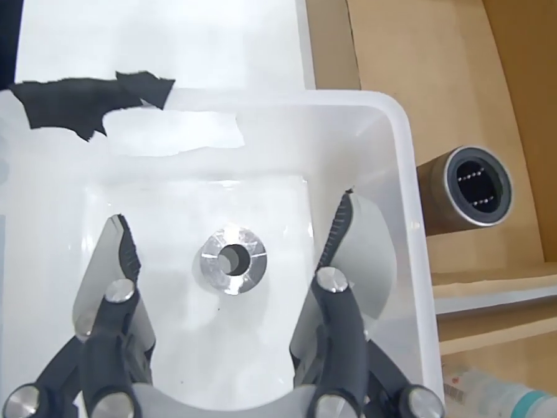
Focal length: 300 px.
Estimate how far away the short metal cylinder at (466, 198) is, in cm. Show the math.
Physical size ≈ 4.9 cm
Edges: (459, 147), (471, 228)
Size in the image = √((471 - 459)² + (228 - 147)²) = 82 px
Distance = focal length × physical size / size in the image = 300 × 4.9 / 82 = 17.9 cm
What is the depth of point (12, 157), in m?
0.138
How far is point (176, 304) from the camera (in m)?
0.209
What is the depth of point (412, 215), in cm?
13.6
